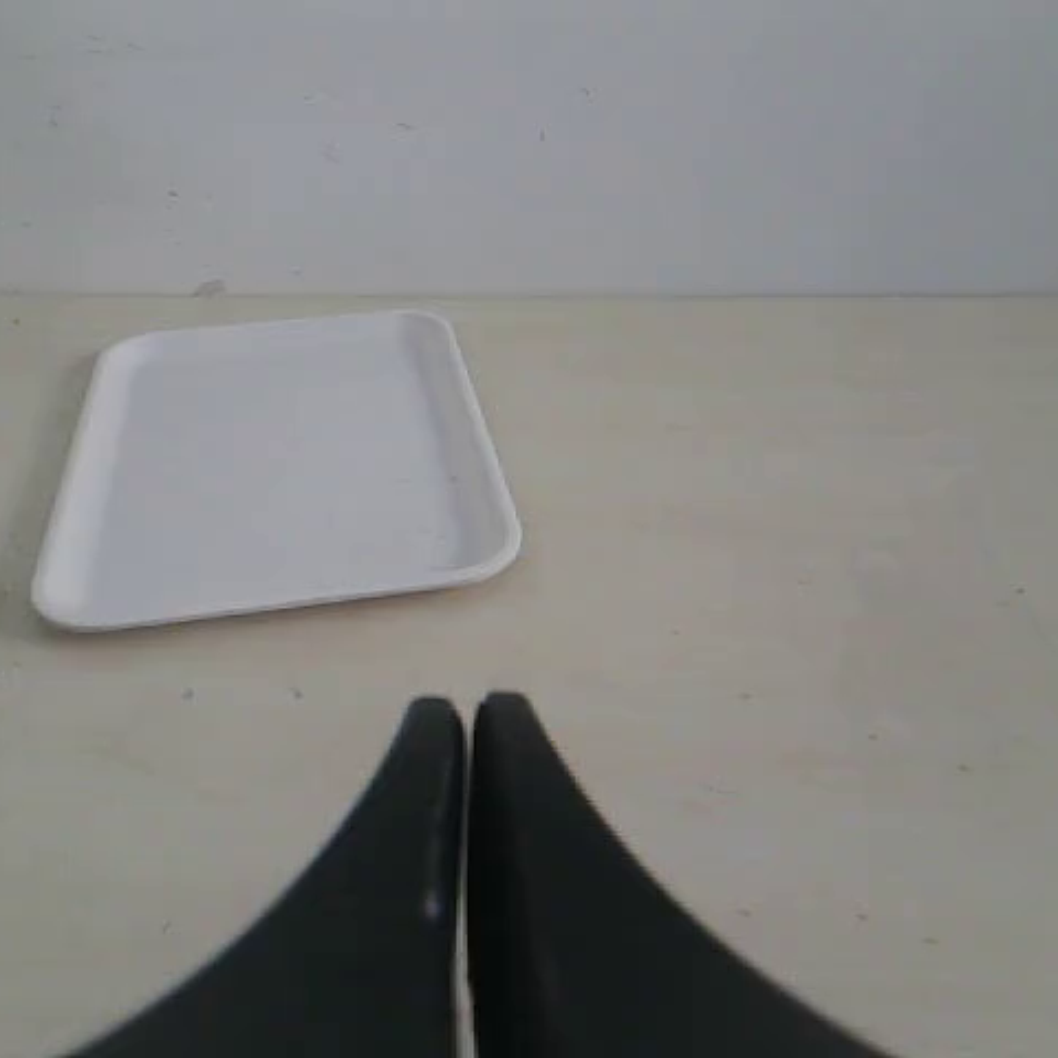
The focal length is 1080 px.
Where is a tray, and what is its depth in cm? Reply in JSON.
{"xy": [296, 461], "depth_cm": 52.2}
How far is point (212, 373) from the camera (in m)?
0.60
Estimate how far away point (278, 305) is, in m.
0.68
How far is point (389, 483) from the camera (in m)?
0.50
